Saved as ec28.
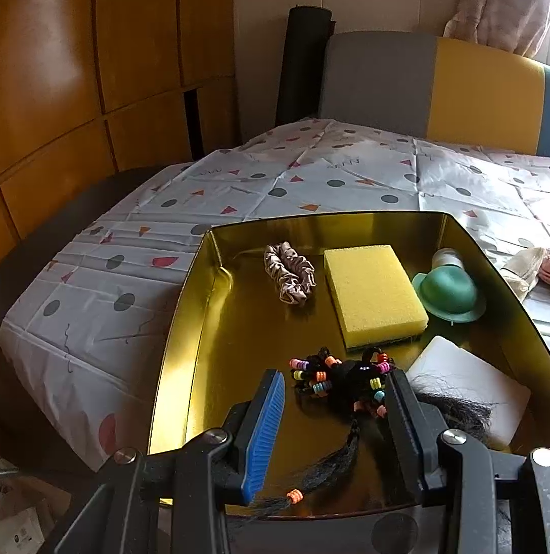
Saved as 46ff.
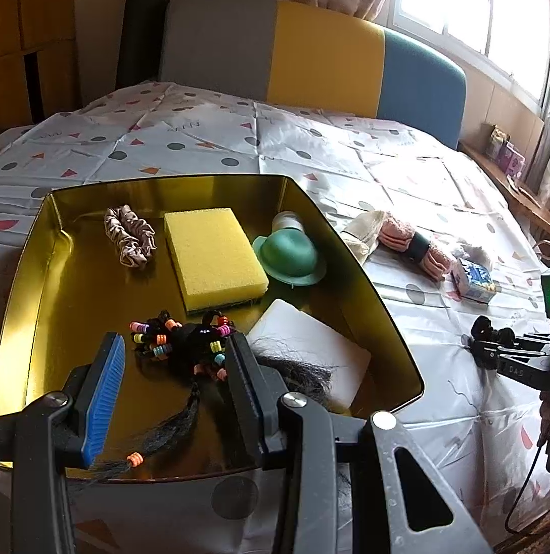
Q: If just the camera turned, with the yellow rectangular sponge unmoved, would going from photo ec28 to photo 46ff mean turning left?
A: No
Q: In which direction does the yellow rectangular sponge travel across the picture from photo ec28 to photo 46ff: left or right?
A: Left
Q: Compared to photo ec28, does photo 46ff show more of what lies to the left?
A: No
